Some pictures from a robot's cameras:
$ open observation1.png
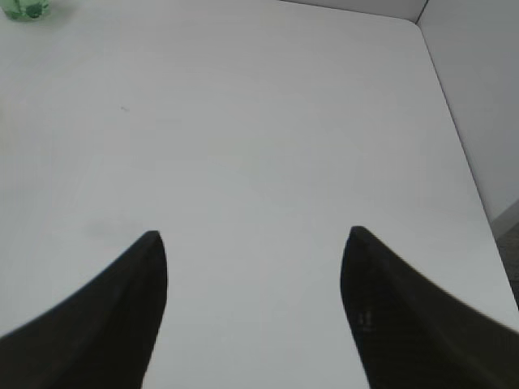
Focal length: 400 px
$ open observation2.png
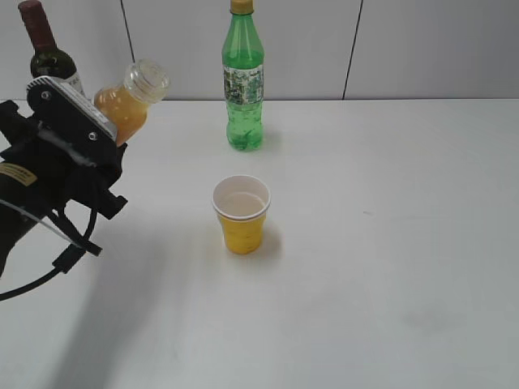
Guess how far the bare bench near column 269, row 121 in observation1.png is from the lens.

482mm

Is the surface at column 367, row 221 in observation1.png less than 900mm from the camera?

yes

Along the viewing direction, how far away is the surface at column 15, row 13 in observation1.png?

522mm

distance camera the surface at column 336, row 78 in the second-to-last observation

543mm

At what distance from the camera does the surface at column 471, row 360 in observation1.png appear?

60mm

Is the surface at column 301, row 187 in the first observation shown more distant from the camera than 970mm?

no

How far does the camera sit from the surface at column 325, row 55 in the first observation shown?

570mm

